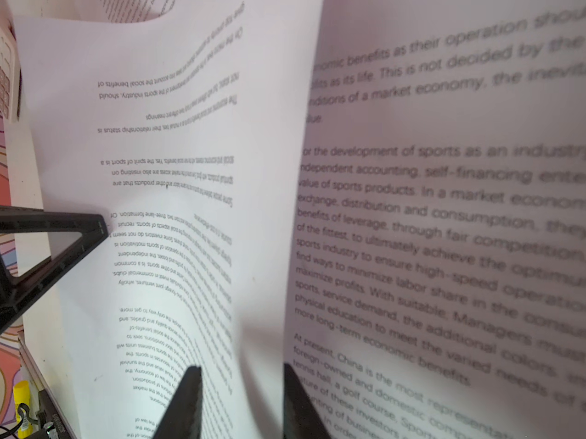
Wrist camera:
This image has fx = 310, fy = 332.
Question: Estimate the distance from the camera to point (172,326). Give it in cm. Leave out the unit.
Answer: 18.3

Question: Estimate the distance from the camera to point (181,429). Give it in cm. Leave out the unit.
Answer: 6.7

Question: Estimate the distance from the camera to point (125,259). Give it in cm. Leave out the unit.
Answer: 18.9

